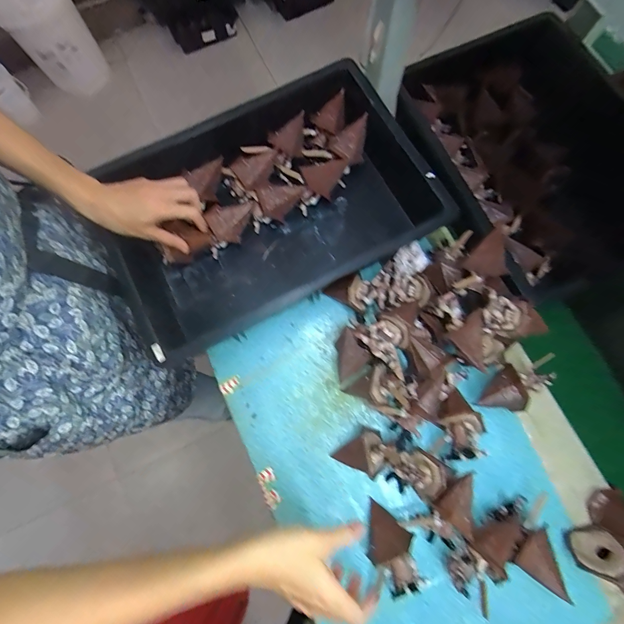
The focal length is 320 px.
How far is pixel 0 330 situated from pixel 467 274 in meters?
0.50

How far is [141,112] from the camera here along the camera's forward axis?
1521 mm

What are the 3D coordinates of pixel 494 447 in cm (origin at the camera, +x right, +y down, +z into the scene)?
(25.9, 19.3, 45.0)

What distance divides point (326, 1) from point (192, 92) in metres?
0.76

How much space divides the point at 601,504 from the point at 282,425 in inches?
17.40

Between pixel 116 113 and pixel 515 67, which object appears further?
pixel 116 113

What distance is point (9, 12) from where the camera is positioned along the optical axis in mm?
1136

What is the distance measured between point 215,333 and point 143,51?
1647 mm

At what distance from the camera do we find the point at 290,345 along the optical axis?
0.50 meters

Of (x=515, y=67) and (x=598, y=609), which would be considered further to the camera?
(x=515, y=67)

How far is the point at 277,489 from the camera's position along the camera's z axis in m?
0.45

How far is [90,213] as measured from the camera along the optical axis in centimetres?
39.2

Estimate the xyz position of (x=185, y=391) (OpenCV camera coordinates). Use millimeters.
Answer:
(-254, 160, 646)

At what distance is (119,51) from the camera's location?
141.6cm

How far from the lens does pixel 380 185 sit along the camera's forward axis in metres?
0.55

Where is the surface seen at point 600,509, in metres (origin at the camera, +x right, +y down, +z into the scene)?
(0.385, 0.265, 0.420)

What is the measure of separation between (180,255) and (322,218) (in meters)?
0.23

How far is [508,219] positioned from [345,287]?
272mm

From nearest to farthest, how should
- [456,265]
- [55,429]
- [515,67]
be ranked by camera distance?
1. [55,429]
2. [456,265]
3. [515,67]

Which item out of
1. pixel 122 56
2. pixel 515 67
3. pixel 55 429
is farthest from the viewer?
pixel 122 56

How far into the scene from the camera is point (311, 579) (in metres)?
0.28

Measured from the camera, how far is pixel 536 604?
40.3cm

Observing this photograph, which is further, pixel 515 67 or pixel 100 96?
pixel 100 96
